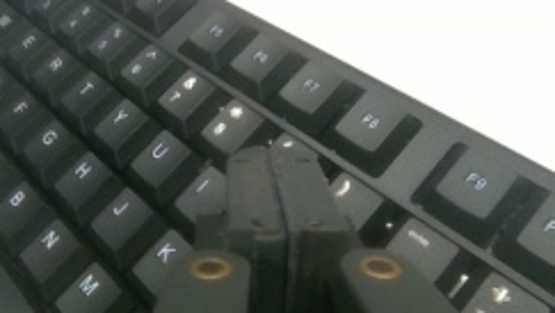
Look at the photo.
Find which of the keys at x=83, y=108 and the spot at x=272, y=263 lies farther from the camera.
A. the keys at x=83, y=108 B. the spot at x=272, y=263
A

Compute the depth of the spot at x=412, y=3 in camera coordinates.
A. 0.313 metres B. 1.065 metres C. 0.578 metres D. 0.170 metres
D

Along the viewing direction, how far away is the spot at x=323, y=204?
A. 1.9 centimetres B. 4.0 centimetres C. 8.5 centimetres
C

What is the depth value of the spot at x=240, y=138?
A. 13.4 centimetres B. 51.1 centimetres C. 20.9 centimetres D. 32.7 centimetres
A

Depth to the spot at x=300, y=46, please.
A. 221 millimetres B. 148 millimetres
B

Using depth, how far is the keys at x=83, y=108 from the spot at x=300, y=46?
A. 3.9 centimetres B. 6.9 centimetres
B

